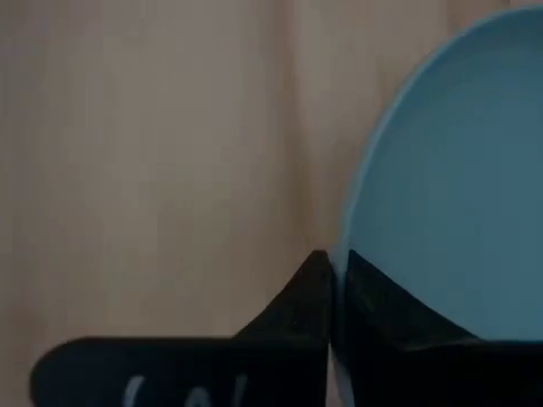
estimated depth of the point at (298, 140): 19.5cm
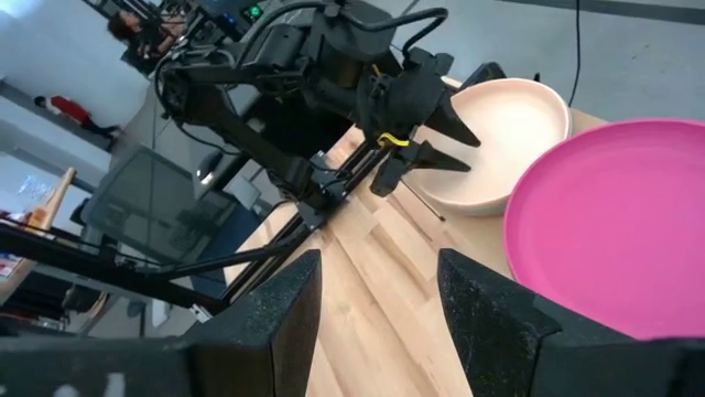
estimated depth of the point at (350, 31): 33.9cm
